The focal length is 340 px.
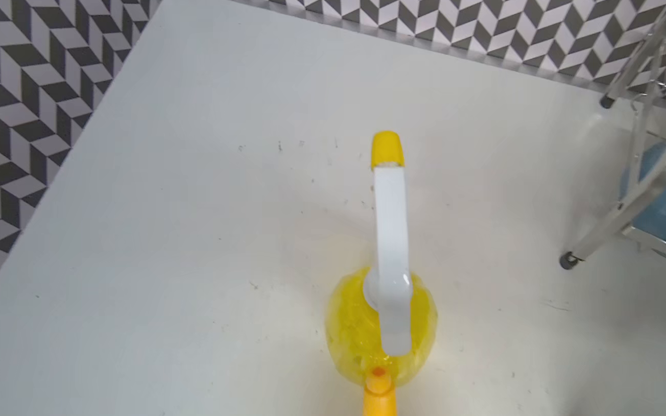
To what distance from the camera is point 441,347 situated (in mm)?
296

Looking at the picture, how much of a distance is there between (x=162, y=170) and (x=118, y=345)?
17.1 centimetres

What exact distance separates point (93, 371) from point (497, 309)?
36.7 centimetres

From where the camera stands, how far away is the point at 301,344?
30.5 cm

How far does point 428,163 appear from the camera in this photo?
1.307 ft

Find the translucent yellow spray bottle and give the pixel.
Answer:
[379,322]

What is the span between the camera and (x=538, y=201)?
0.367m

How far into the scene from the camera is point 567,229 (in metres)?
0.348

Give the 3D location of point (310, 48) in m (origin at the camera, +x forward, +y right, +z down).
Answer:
(0.492, -0.022, -0.190)

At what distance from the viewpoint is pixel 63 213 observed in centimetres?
38.3

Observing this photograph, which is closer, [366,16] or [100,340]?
[100,340]

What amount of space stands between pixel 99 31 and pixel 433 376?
51.9 centimetres

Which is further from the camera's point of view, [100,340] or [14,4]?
[14,4]

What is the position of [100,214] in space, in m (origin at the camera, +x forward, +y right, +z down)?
(0.381, -0.226, 0.011)

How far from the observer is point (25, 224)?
41.1cm

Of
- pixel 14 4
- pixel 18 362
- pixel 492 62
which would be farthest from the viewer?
pixel 492 62

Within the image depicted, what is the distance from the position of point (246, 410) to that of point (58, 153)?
0.347 meters

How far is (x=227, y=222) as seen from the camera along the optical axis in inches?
14.51
